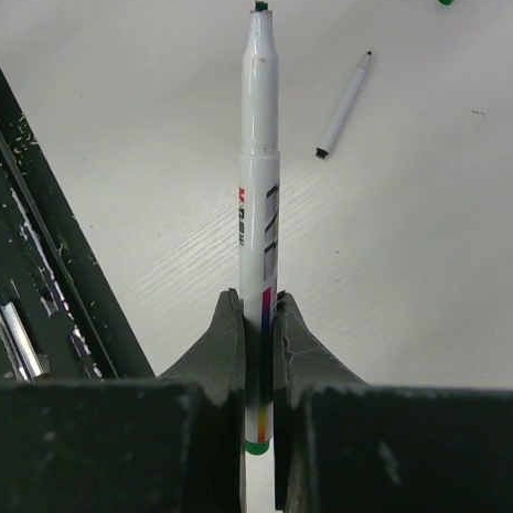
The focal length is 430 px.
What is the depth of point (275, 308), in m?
0.120
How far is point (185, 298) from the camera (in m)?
0.338
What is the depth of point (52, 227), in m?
0.377
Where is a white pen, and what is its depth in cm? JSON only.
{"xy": [332, 131], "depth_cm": 31.4}
